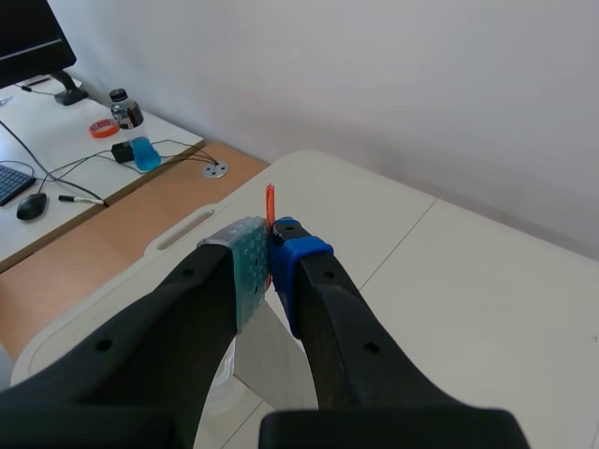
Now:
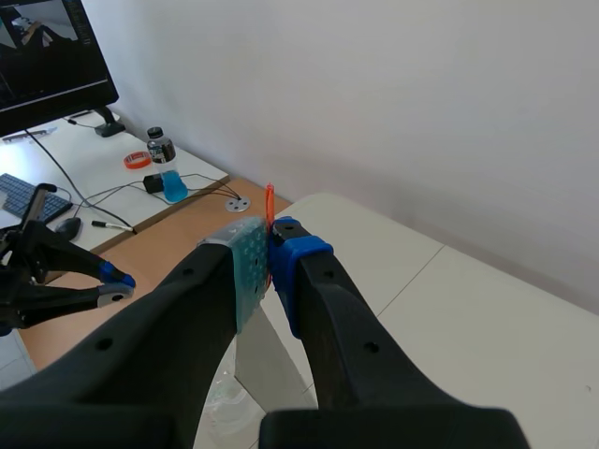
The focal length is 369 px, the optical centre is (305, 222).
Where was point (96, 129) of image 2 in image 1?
[56, 97]
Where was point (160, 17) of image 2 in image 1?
out of view
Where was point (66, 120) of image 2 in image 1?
[20, 87]
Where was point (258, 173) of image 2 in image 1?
[235, 135]
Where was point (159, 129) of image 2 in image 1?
[122, 91]
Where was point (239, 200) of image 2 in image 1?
[216, 165]
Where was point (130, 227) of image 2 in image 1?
[101, 200]
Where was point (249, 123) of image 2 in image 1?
[221, 80]
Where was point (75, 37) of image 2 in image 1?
out of view
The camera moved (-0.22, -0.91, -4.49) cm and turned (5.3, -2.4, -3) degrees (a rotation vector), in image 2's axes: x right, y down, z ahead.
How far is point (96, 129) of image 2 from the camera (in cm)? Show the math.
In image 1: (56, 97)
Lens distortion: small
Without the rotation = (56, 97) rotated by (-5.3, 2.4, 3) degrees = (90, 125)
Shift in x = 90 - 96 = -6 px, too small to triangulate
Depth ≈ 153.3 cm
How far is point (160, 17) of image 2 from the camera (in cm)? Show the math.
In image 1: out of view, so can't triangulate
Depth ≈ 104.0 cm
